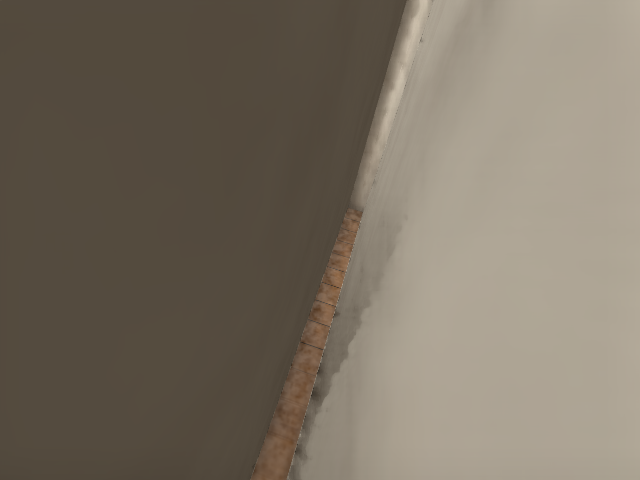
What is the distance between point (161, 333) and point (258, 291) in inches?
7.40

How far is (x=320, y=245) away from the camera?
99.8 cm

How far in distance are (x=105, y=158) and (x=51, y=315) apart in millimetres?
52

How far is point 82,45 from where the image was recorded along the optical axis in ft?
0.259

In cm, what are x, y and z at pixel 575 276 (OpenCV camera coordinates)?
(5.6, 0.8, 6.7)

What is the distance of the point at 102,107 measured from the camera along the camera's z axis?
0.295ft

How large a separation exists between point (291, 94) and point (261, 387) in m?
0.585

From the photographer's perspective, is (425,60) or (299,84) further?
(425,60)

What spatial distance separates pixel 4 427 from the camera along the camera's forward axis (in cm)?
9.1

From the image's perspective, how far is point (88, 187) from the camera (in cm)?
9.4

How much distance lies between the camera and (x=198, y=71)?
5.02 inches

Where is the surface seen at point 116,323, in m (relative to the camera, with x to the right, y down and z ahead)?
(-0.084, 0.034, 0.126)

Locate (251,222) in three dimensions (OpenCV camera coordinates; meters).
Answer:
(-0.057, -0.014, 0.253)

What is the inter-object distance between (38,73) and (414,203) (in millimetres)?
268

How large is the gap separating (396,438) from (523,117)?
149 millimetres

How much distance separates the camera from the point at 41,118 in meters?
0.075

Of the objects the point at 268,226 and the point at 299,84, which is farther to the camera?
the point at 268,226

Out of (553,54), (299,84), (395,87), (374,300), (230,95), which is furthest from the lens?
(395,87)

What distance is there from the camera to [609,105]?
7.3 cm

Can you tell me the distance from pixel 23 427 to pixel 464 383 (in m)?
0.142

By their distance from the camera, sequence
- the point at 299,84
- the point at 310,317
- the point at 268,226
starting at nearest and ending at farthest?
1. the point at 299,84
2. the point at 268,226
3. the point at 310,317

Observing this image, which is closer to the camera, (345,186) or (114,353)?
(114,353)

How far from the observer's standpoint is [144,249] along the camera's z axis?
5.06 inches
